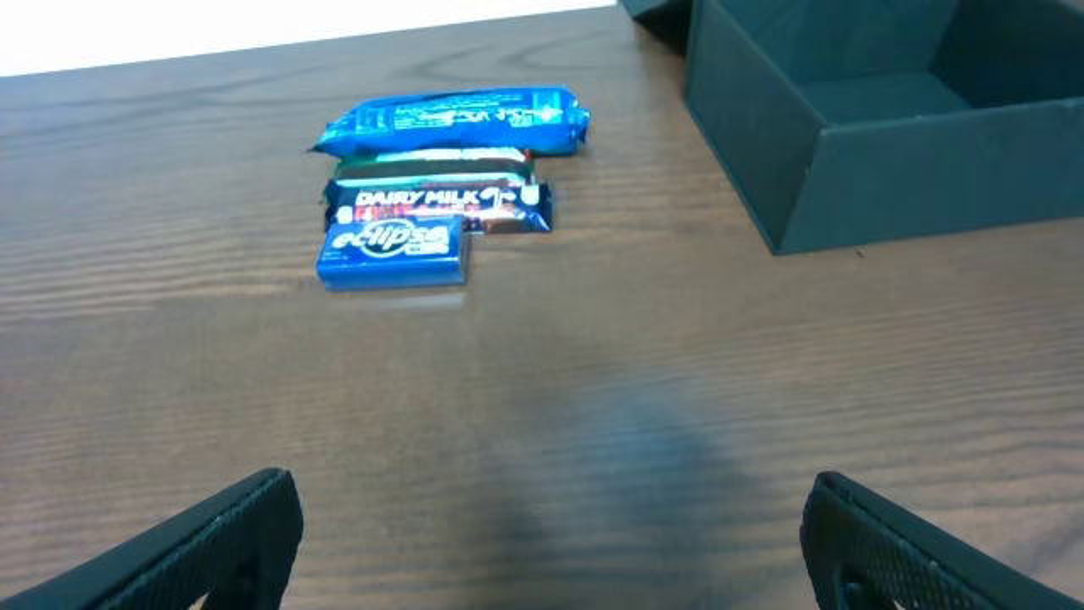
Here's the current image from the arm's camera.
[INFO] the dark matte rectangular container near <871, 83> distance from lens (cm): 41.5
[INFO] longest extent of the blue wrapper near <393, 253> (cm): 8.1
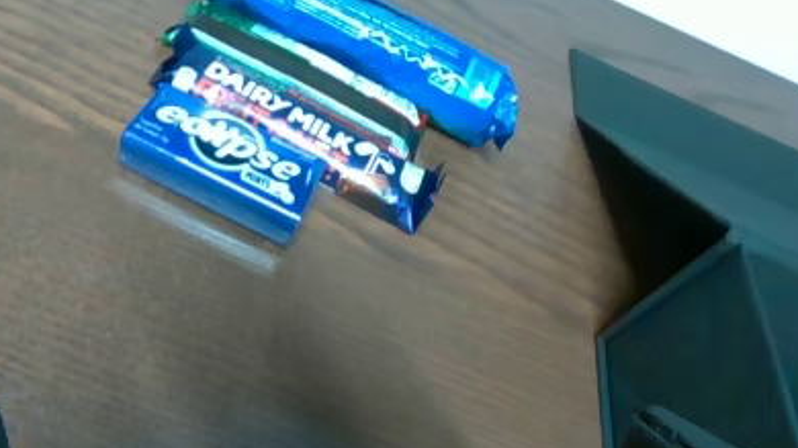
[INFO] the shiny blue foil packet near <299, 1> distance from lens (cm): 32.7
